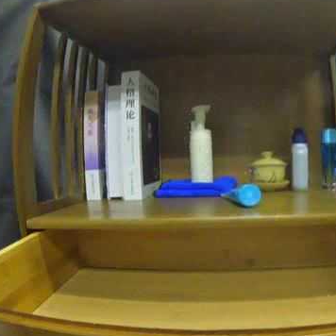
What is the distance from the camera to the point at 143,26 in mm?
528

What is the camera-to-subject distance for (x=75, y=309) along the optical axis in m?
0.344

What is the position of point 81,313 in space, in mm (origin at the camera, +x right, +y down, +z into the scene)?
(-115, 198, 332)

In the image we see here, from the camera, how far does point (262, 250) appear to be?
43.6cm

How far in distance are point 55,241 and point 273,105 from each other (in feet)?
1.817

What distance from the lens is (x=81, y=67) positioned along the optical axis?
1.889ft

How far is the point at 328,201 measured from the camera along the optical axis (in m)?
0.419

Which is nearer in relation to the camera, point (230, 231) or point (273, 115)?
point (230, 231)

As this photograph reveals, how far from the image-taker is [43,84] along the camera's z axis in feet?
2.899

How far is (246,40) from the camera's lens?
1.950 ft

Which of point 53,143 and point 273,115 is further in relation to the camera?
point 273,115

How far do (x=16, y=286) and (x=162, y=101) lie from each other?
0.543 metres

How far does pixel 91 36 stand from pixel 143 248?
18.31 inches

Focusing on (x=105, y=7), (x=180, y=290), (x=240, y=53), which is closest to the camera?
(x=180, y=290)

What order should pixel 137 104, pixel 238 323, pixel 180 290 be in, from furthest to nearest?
pixel 137 104 → pixel 180 290 → pixel 238 323

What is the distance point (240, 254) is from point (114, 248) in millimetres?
200

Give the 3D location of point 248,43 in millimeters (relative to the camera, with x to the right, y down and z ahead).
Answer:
(157, -315, 602)

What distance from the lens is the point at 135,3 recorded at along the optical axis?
1.415 feet

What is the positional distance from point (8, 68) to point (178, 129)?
0.774 m

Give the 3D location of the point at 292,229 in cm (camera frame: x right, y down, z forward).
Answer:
(18.4, 10.1, 42.5)

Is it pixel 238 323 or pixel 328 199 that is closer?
pixel 238 323

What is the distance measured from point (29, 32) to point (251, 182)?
50.0 centimetres

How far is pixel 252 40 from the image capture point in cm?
59.3
